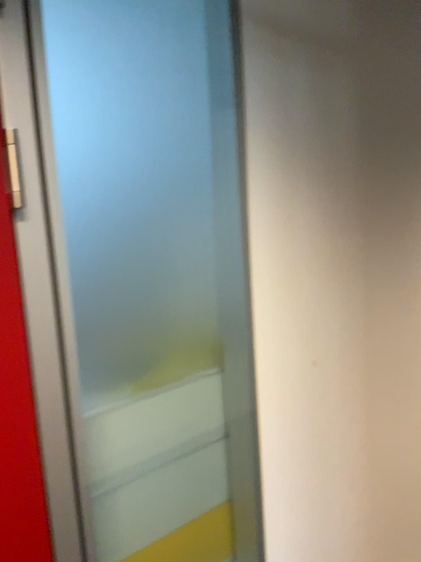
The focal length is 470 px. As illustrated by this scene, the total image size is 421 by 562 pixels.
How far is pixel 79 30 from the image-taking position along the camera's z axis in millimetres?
898

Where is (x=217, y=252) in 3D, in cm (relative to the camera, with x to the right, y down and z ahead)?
(2, -5, 114)

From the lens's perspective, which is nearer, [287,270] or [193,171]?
[193,171]

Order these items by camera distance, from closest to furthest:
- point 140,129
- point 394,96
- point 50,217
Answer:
point 50,217, point 140,129, point 394,96

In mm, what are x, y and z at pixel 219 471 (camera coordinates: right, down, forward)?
(25, 513, 1231)

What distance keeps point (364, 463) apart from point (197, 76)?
1252 mm

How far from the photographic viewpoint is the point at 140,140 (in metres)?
1.02

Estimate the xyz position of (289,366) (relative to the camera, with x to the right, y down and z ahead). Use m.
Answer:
(0.21, 0.24, 1.23)

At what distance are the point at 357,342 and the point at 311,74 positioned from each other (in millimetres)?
770

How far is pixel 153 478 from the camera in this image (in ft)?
3.53

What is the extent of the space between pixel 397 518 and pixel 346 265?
103cm

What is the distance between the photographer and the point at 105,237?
0.97 meters

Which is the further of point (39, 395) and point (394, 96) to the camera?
point (394, 96)

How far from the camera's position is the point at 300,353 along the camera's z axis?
1238 mm

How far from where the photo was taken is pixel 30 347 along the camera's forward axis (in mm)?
784

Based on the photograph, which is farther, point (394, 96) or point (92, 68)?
point (394, 96)

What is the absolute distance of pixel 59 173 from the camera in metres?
0.88

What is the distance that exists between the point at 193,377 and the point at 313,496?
53cm

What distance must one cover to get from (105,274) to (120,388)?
0.85 ft

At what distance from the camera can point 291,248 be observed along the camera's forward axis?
1184mm

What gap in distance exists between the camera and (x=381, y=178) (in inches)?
59.2

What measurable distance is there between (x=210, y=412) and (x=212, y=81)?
789 mm

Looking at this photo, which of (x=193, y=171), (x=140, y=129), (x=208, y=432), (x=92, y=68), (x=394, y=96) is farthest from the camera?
(x=394, y=96)
